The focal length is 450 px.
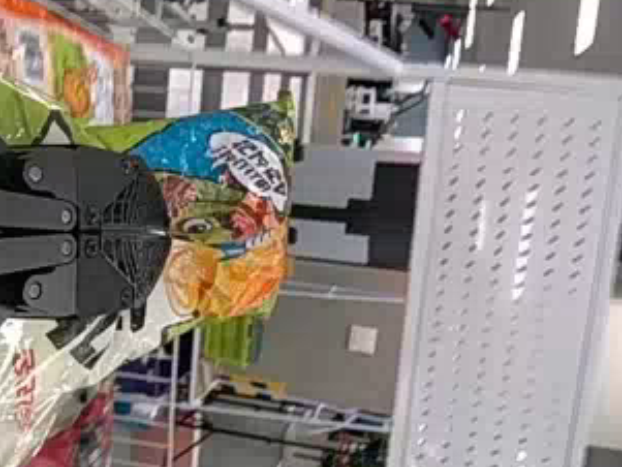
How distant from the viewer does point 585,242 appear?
42.2 centimetres

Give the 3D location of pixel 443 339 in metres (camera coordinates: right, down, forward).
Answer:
(0.134, 0.108, 0.451)

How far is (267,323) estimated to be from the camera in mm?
2228

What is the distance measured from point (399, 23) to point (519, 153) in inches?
381.03

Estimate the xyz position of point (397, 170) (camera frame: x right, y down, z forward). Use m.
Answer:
(0.282, -0.204, 1.445)

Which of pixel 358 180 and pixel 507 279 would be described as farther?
pixel 358 180

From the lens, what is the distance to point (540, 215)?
426 millimetres

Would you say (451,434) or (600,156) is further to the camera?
(451,434)

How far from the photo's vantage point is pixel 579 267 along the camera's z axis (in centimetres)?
42.5

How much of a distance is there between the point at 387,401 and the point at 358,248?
2.444 ft

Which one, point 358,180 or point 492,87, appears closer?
point 492,87

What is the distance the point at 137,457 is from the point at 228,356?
1087 millimetres

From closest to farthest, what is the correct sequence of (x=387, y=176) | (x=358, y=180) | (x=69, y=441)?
(x=69, y=441) → (x=387, y=176) → (x=358, y=180)

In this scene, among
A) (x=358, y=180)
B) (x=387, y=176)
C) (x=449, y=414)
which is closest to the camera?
(x=449, y=414)

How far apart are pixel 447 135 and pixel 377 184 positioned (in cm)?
99.2

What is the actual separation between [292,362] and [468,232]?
190.3cm

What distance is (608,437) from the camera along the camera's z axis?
78.06 inches

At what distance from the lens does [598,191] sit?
0.42 m

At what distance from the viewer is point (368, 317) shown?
7.001ft

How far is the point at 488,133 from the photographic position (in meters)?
0.43

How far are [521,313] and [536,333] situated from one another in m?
0.03

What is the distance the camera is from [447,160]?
434mm

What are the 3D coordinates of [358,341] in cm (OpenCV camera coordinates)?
(22.9, 52.0, 214.5)
